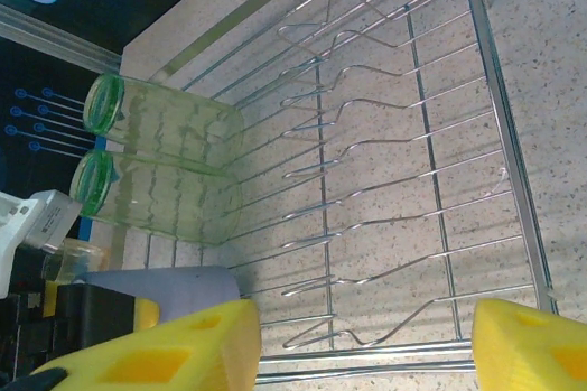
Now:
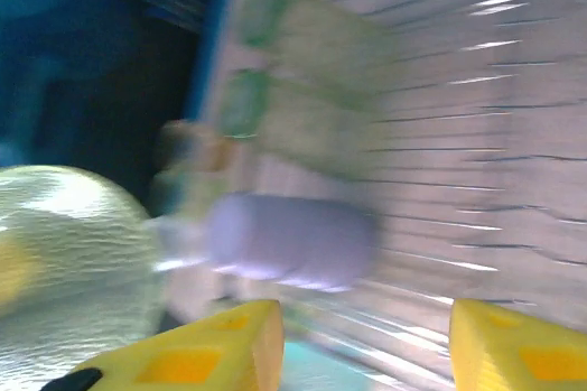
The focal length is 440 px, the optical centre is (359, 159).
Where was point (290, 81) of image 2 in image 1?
[138, 156]
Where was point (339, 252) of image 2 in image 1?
[208, 304]
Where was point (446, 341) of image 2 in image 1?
[318, 361]
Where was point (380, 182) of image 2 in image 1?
[248, 237]
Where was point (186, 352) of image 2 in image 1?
on the gripper
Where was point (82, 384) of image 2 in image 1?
on the gripper
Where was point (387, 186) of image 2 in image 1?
[253, 239]
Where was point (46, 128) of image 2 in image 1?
out of view
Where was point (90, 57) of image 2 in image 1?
out of view
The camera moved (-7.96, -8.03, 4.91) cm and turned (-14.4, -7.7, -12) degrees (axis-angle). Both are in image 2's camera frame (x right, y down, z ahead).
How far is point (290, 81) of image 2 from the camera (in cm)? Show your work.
Match in image 1: (138, 156)
Lens distortion: small
Corrected for the turn = (138, 156) rotated by (14.4, 7.7, 12) degrees = (216, 7)
Parallax in x = 216 - 290 = -74 px
Pixels from centre = 216 - 359 = -143 px
Depth = (focal length * move right - pixels from centre * move ahead) / parallax = (440 * (-7.96) - (-143) * 4.91) / (-74) = (-3502.4 - (-702.13)) / (-74) = -2800.27 / (-74) = 37.8 cm
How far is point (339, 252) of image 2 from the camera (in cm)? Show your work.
Match in image 1: (208, 304)
Lens distortion: small
Corrected for the turn = (208, 304) rotated by (14.4, 7.7, 12) degrees = (263, 161)
Parallax in y = 161 - 252 = -91 px
Pixels from centre = 161 - 159 = 2 px
Depth = (focal length * move down - pixels from centre * move ahead) / parallax = (440 * (-8.03) - 2 * 4.91) / (-91) = (-3533.2 - 9.82) / (-91) = -3543.02 / (-91) = 38.9 cm
